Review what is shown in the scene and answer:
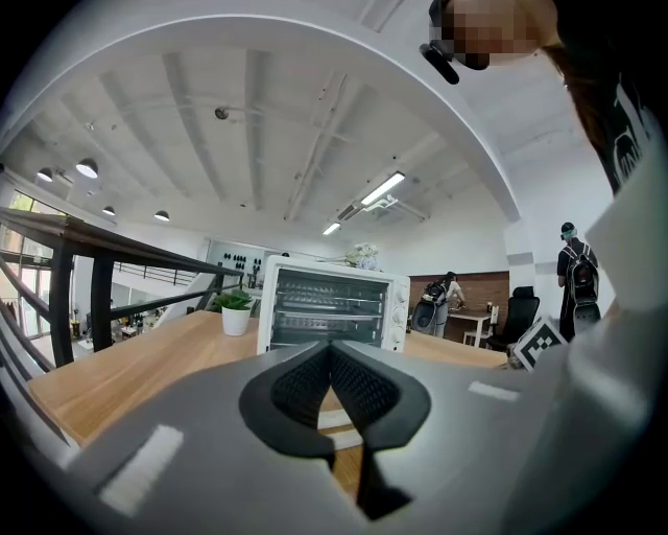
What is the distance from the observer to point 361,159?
9.556 ft

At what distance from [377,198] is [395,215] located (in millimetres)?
1503

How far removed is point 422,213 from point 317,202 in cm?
316.3

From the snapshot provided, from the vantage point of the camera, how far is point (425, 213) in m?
3.46

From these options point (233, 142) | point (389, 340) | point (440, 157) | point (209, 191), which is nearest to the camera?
point (389, 340)

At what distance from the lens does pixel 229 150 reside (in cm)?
293.2

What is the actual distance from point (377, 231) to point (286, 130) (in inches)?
162.57

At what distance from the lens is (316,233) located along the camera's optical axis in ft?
21.45

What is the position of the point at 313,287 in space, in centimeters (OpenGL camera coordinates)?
(-4.5, -5.9, -41.0)

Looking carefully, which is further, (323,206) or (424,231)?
(323,206)

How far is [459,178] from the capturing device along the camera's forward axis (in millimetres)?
2391

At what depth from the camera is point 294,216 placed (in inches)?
230.86

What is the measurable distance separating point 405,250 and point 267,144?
427.4 cm

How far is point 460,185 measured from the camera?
100.43 inches

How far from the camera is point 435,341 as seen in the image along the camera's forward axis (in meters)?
0.66

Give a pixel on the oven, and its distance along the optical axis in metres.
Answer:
(328,306), 0.419 metres

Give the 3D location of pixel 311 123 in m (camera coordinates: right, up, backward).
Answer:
(-0.302, 2.264, -2.004)

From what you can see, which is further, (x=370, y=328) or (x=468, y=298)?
(x=468, y=298)
